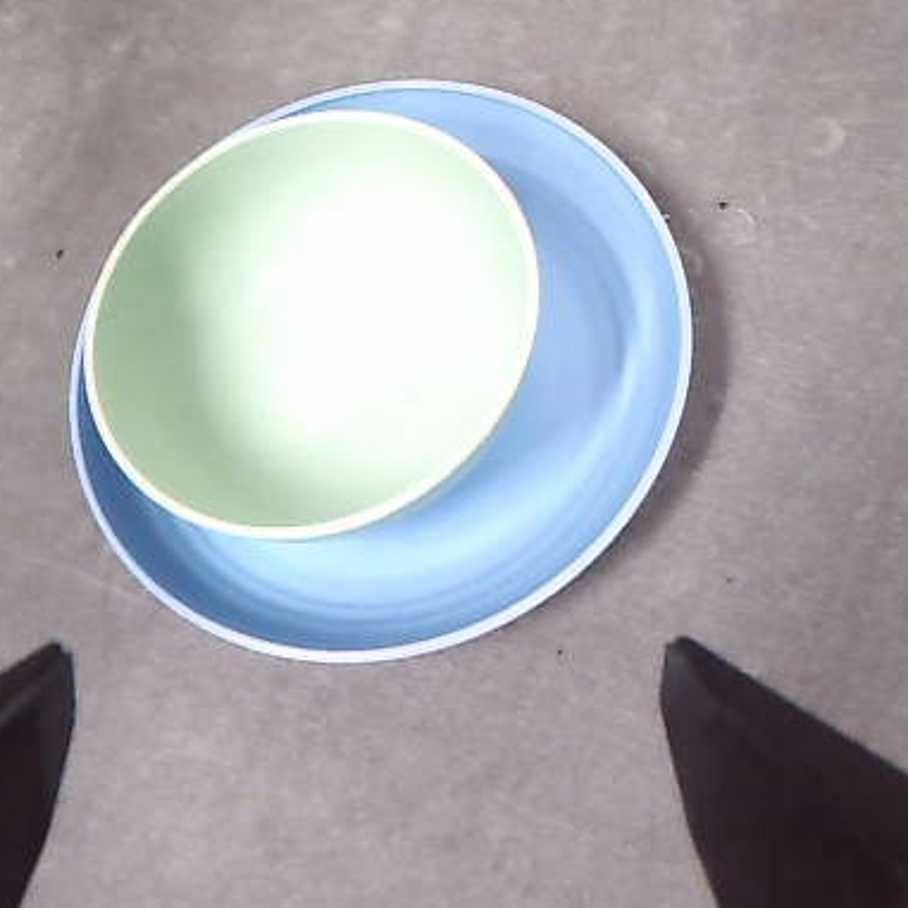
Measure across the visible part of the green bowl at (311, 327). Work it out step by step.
Physical size ≈ 13.2 cm
Edge pixels: (311, 115), (311, 535)
Size in the image = 535 - 115 = 420 px
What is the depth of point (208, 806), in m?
0.322
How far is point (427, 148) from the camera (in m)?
0.321
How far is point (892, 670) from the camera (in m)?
0.291
